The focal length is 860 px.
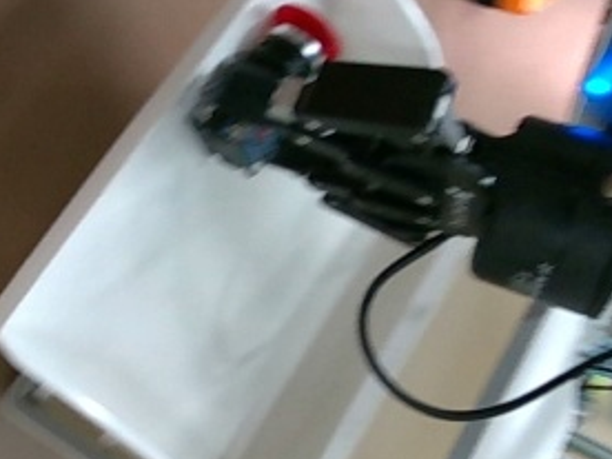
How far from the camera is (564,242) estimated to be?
1.110 ft

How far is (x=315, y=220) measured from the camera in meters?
0.542

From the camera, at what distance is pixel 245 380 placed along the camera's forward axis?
20.71 inches

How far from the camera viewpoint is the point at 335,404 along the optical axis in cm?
52.9

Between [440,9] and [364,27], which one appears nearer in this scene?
[364,27]

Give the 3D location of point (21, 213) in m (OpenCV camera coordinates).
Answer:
(-0.177, -0.010, 0.522)

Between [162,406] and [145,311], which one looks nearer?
[145,311]

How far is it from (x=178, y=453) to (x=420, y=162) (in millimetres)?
236

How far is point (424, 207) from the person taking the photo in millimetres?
364

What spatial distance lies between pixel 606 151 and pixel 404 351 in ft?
0.710

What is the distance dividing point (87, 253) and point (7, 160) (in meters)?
0.167

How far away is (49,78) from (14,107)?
0.029 metres

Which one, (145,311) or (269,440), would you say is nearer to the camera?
(145,311)

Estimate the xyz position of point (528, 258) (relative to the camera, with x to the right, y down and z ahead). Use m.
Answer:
(0.087, 0.011, 0.348)

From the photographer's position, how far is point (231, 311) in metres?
0.494

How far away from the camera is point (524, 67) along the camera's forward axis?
127.0 centimetres

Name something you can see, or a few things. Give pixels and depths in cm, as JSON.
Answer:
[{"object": "drawer", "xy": [162, 311], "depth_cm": 43.8}, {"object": "held button", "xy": [315, 27], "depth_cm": 41.3}]

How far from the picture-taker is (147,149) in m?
0.367
